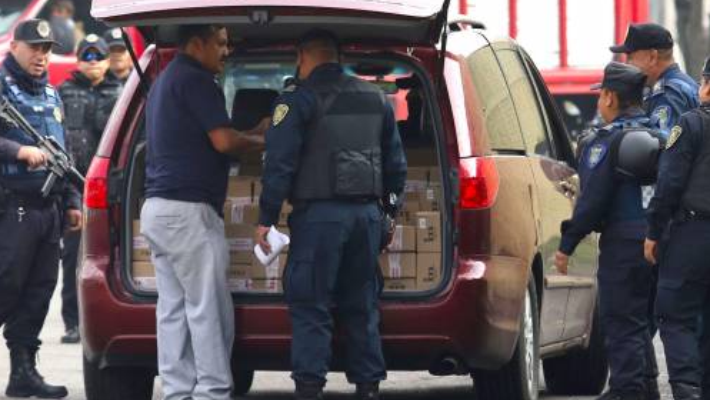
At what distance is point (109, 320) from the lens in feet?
62.2

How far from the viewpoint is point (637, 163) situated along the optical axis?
18.7 metres

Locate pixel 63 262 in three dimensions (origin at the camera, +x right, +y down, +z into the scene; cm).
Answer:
(-166, 35, 2741)

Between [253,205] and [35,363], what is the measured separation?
2.81 meters

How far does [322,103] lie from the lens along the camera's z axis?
18.8m

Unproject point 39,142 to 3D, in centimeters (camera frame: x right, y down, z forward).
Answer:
(-145, -27, 2216)

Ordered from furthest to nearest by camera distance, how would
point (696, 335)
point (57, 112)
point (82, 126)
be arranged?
1. point (82, 126)
2. point (57, 112)
3. point (696, 335)

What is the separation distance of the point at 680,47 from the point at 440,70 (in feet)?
179

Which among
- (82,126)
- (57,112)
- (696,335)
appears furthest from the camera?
(82,126)

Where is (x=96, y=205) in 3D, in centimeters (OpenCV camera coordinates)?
(-103, 2, 1914)

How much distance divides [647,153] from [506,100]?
5.54ft

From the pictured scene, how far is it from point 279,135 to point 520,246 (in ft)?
3.80

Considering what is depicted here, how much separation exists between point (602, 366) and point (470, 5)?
24258 millimetres

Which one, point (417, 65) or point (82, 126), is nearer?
point (417, 65)

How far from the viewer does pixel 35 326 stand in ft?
73.4

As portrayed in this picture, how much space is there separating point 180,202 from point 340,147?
733 mm

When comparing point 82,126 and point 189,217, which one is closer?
point 189,217

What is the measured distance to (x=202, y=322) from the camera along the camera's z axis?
61.8 ft

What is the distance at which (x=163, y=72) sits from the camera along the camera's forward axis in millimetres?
19268

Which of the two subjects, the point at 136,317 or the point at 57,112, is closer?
the point at 136,317

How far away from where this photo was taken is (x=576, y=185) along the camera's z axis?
22169 mm

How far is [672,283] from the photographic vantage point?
18418 mm

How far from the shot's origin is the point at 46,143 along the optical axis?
22129 millimetres
